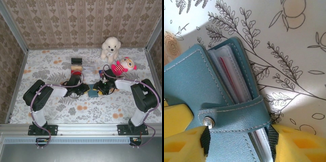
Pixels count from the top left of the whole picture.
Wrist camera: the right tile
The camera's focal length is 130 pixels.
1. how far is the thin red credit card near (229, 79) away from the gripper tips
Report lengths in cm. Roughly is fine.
It measures 4 cm.
